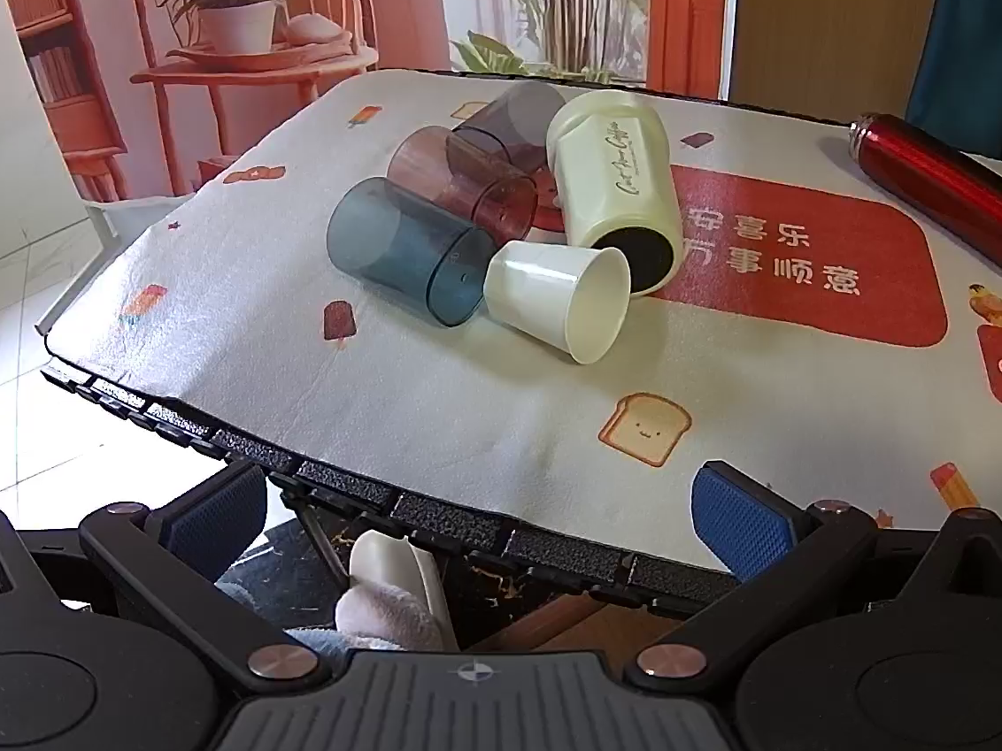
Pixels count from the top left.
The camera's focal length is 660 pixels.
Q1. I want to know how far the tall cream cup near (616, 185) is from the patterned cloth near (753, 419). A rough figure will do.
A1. 16 cm

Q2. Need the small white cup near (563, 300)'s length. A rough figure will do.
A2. 8 cm

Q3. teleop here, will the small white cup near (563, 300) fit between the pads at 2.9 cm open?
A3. nope

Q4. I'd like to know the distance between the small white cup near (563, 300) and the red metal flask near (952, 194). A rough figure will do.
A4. 35 cm

